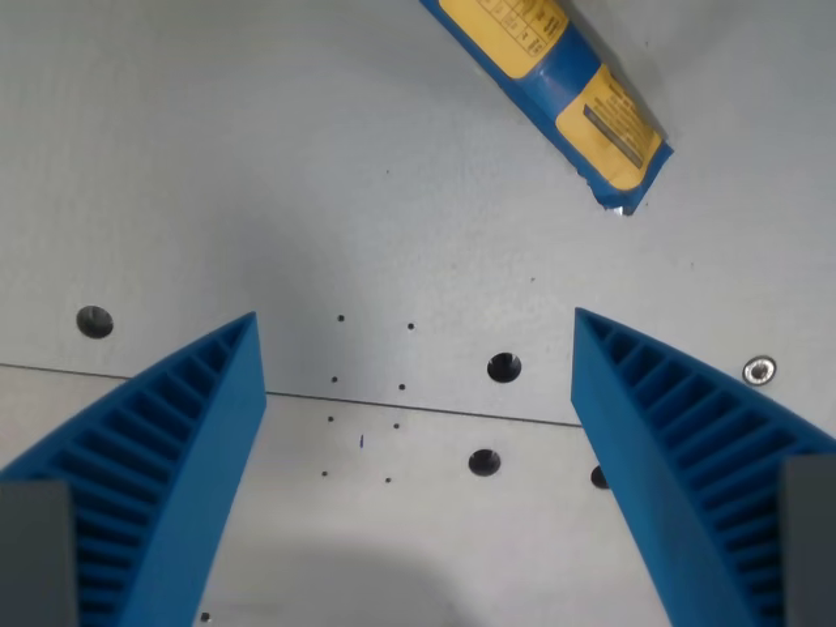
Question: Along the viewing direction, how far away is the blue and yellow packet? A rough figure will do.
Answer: 321 mm, roughly.

